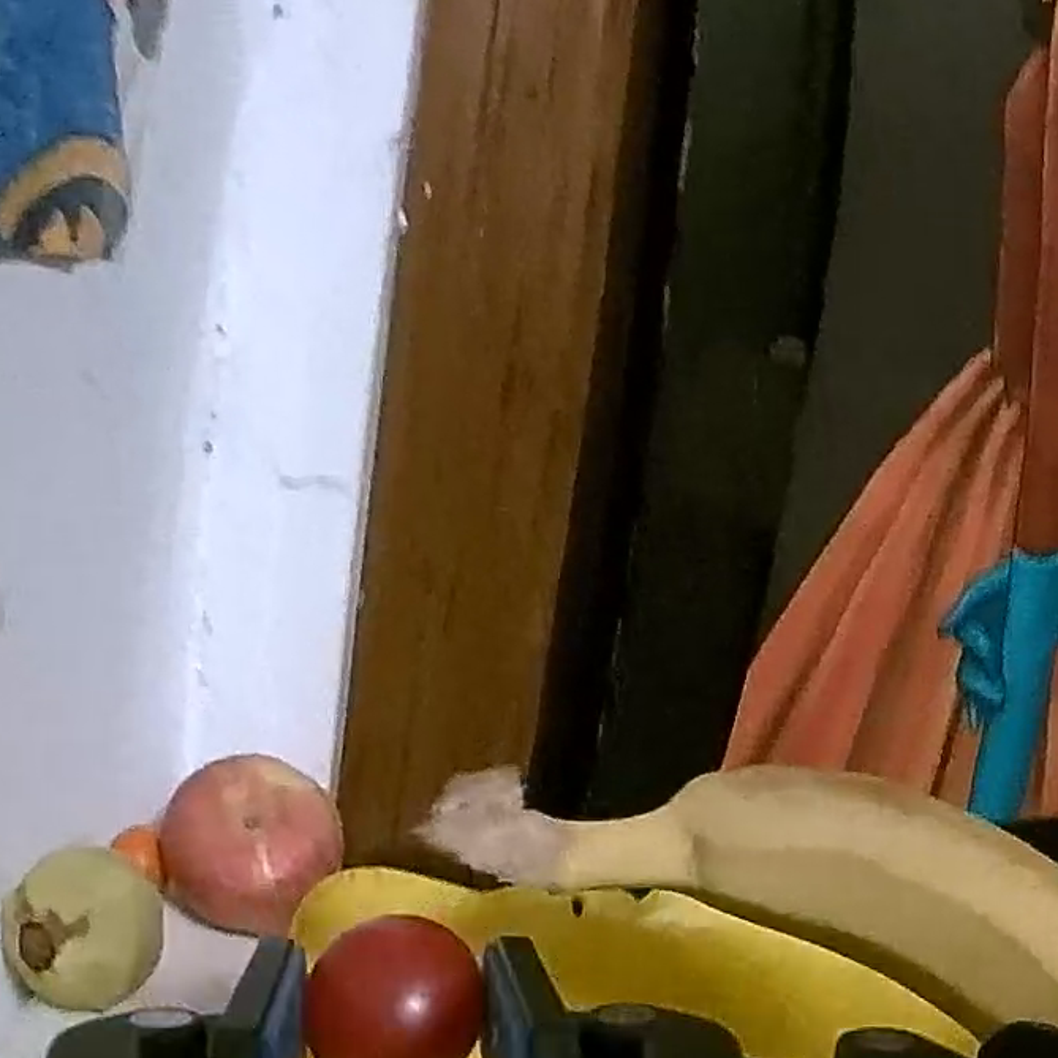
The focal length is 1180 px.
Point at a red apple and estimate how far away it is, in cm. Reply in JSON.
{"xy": [253, 831], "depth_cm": 40.8}
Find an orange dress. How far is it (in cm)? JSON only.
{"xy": [1054, 438], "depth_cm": 72.2}
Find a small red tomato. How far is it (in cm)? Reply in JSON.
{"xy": [394, 1003], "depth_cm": 13.1}
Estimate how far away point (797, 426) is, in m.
0.656
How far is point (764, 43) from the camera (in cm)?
56.9
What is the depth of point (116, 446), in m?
0.379
